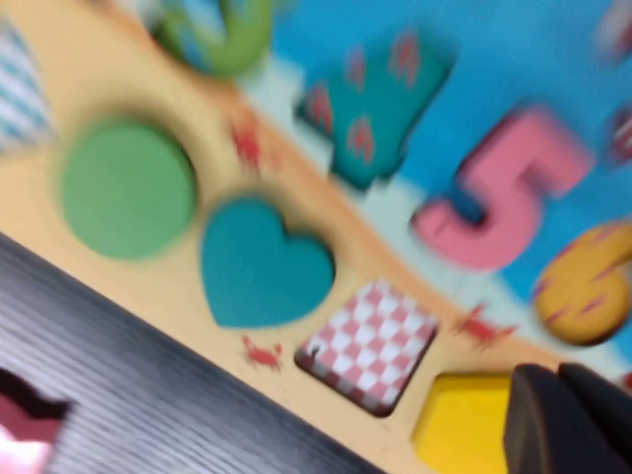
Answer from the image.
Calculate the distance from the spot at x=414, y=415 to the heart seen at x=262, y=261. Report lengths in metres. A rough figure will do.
0.07
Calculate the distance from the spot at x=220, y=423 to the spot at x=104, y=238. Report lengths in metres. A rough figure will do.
0.07
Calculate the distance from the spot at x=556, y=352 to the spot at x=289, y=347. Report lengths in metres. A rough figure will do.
0.08
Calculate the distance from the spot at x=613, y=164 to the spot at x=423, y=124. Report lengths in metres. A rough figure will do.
0.05
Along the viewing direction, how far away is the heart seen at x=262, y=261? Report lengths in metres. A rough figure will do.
0.16
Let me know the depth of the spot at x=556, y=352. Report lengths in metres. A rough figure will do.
0.17
